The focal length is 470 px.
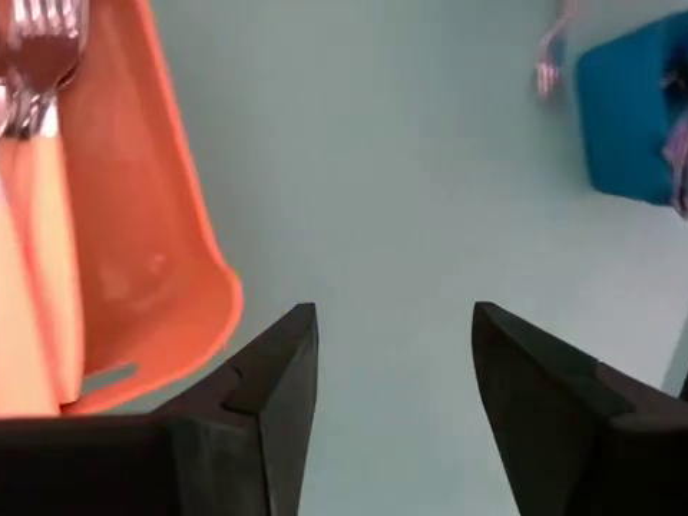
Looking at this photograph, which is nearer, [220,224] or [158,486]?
[158,486]

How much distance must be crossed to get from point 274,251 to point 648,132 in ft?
0.835

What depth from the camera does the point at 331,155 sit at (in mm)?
279

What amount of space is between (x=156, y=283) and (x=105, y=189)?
2.11 inches

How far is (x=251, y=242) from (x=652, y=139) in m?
0.265

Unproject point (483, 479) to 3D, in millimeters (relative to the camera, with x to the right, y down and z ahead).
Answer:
(108, 171, 356)

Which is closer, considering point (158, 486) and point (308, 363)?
point (158, 486)

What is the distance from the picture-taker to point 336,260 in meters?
0.288

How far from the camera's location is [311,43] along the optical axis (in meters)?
0.265

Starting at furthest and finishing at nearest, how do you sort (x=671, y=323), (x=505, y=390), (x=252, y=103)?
(x=671, y=323) → (x=252, y=103) → (x=505, y=390)

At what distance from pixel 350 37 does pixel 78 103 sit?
152 mm

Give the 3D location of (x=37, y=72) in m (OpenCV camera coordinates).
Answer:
(-0.132, -0.080, 0.198)

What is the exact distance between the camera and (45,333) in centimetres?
17.5

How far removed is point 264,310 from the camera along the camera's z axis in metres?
0.274

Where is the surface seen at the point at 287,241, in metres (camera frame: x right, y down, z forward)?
(-0.033, -0.010, 0.274)

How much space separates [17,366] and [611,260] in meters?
0.407

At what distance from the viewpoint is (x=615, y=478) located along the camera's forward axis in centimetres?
5.7

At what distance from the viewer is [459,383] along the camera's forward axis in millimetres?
337

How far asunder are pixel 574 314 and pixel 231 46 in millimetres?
321

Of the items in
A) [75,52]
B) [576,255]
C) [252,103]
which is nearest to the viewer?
[75,52]

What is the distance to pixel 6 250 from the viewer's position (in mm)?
173

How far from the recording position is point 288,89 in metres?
0.264

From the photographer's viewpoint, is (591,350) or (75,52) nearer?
(75,52)
